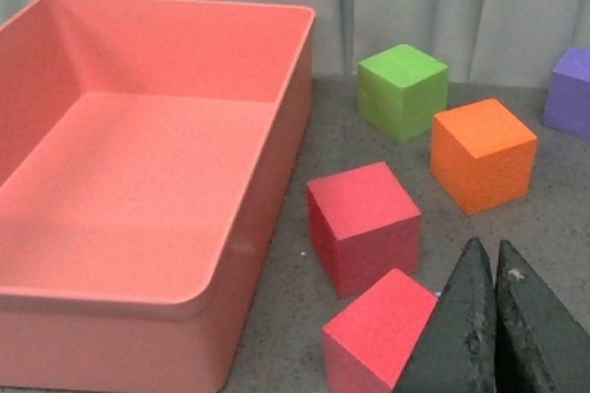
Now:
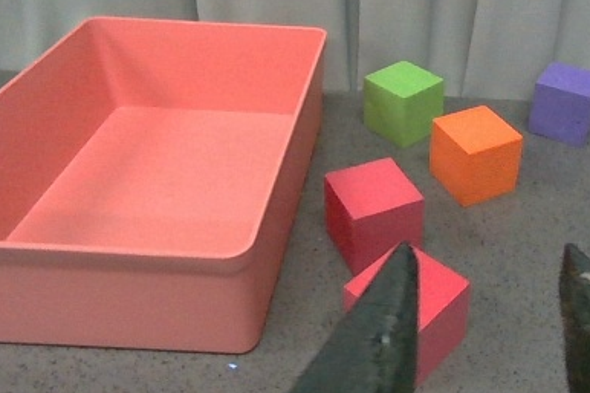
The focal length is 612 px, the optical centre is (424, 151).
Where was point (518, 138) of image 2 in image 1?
[532, 138]
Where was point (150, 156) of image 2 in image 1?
[117, 151]
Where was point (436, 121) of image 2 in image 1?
[438, 117]
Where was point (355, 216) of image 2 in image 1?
[340, 236]
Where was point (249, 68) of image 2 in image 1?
[230, 50]
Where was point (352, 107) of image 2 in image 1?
[345, 94]
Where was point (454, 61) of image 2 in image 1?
[461, 44]
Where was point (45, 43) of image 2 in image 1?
[3, 18]
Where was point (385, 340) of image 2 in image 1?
on the gripper
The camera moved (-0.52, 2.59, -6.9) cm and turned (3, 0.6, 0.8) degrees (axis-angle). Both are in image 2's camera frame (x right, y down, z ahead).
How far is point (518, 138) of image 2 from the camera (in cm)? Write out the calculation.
Same point in image 1: (532, 138)
Lens distortion: small
With the camera's turn undone = (532, 138) rotated by (-3, -0.6, -0.8) degrees = (525, 169)
Parallax in y = 169 - 138 = 31 px
Pixels from centre = 169 - 151 = 18 px
Depth = (focal length × move down - pixels from centre × move ahead) / parallax = (612 × 2.59 - 18 × (-6.9)) / 31 = (1585.08 - (-124.2)) / 31 = 1709.28 / 31 = 55.1 cm
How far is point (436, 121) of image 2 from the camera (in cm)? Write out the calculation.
Same point in image 1: (438, 117)
Lens distortion: small
With the camera's turn undone = (438, 117) rotated by (-3, -0.6, -0.8) degrees = (431, 149)
Parallax in y = 149 - 121 = 28 px
Pixels from centre = 149 - 151 = -2 px
Depth = (focal length × move down - pixels from centre × move ahead) / parallax = (612 × 2.59 - (-2) × (-6.9)) / 28 = (1585.08 - 13.8) / 28 = 1571.28 / 28 = 56.1 cm
